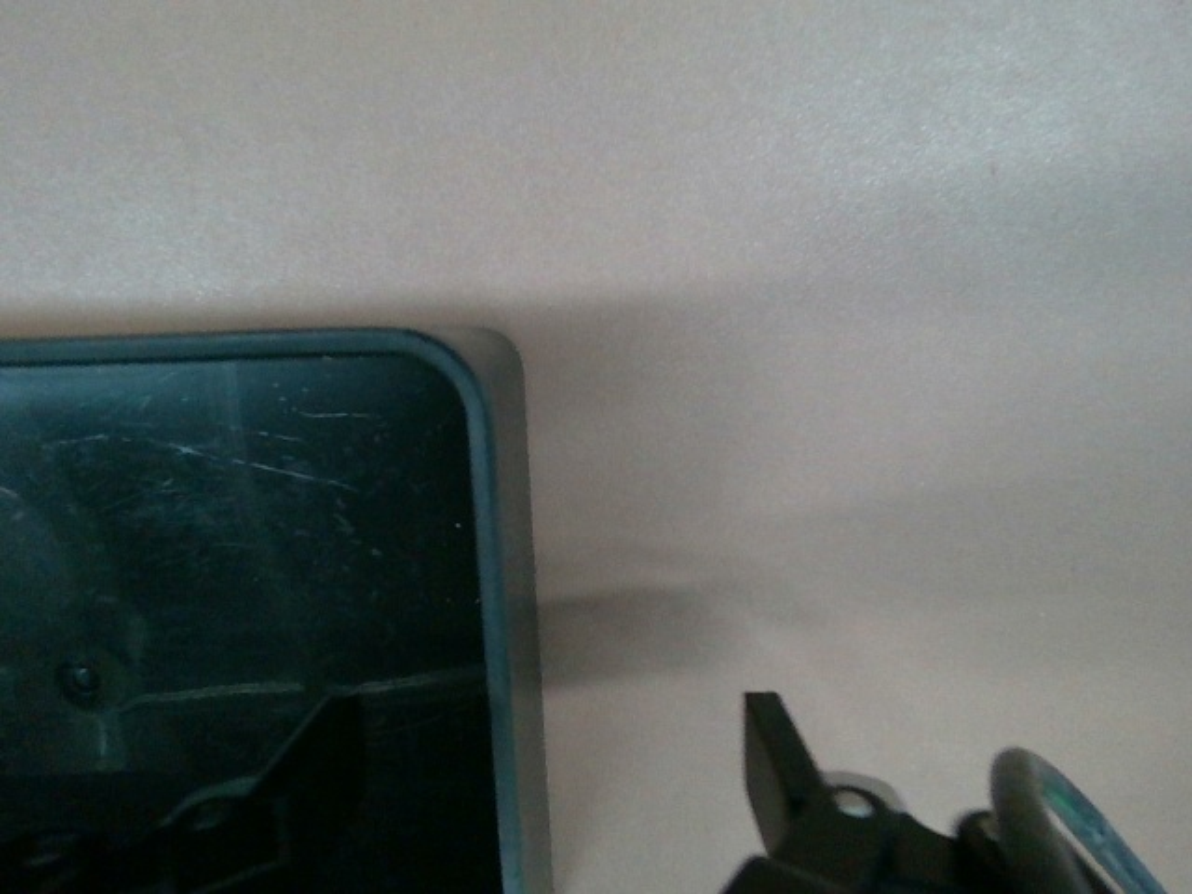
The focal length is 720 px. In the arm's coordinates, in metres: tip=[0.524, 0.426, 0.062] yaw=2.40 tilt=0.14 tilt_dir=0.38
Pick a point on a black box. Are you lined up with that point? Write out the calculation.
Black box: at (507, 561)
Going straight down, the gripper lands at: (575, 599)
Error right in the image ≈ -0.010 m
Error up in the image ≈ 0.034 m
Image right, in the arm's axes = (cos(yaw), sin(yaw)) = (cos(2.40), sin(2.40)) = (-0.737, 0.675)
Image up, in the arm's axes = (-sin(yaw), cos(yaw)) = (-0.675, -0.737)
Move = error right × image right + error up × image up = -0.010 × (-0.737, 0.675) + 0.034 × (-0.675, -0.737) = (-0.016, -0.032) m
New position = tip + move = (0.524, 0.426) + (-0.016, -0.032) = (0.508, 0.394) m
Distance to move = √((-0.016)² + (-0.032)²) = 0.036 m
Lined up (within 0.02 m)? 0.036 ≥ 0.02, so no
